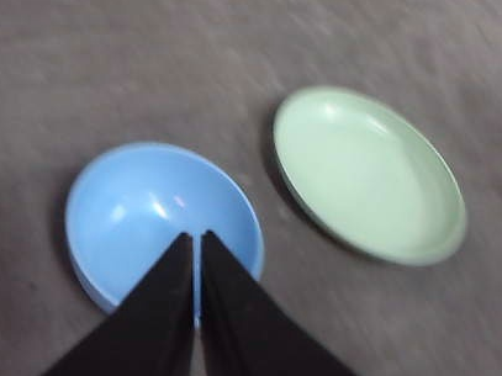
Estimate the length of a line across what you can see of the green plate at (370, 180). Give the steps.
True span ≈ 20.3 cm
Edges: (284, 101), (452, 253)
Span in pixels = sqrt((452 - 284)^2 + (253 - 101)^2) = 227 px
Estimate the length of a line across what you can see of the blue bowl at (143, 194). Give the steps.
True span ≈ 13.6 cm
Edges: (65, 223), (261, 234)
Span in pixels = sqrt((261 - 65)^2 + (234 - 223)^2) = 196 px
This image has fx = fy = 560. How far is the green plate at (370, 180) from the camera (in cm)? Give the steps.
Depth = focal length * true span / span in pixels = 560 * 20.3 / 227 = 50.1 cm
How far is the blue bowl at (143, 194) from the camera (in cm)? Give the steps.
Depth = focal length * true span / span in pixels = 560 * 13.6 / 196 = 38.9 cm
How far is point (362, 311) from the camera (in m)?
0.45
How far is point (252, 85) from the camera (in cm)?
59.1
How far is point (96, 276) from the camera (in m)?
0.37
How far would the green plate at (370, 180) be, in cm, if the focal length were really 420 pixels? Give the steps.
Depth = focal length * true span / span in pixels = 420 * 20.3 / 227 = 37.6 cm
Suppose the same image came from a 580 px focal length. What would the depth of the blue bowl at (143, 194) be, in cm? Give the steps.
Depth = focal length * true span / span in pixels = 580 * 13.6 / 196 = 40.2 cm
